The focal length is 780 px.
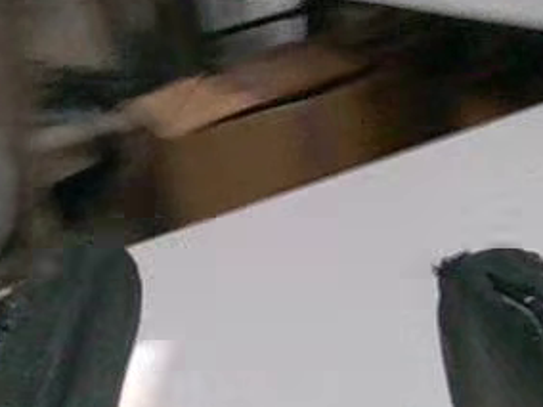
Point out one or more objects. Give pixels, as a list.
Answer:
- cardboard box [255, 125]

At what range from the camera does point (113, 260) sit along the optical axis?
0.09 metres

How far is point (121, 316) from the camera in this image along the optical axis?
9.1 centimetres

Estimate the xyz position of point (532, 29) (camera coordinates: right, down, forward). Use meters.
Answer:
(0.296, -0.198, 0.911)

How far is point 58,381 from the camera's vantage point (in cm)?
6.8

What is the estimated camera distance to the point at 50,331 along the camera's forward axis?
0.07 metres

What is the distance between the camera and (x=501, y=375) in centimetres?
8.2

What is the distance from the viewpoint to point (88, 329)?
0.07 meters

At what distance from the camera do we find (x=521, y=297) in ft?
0.27

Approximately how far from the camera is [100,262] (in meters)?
0.09
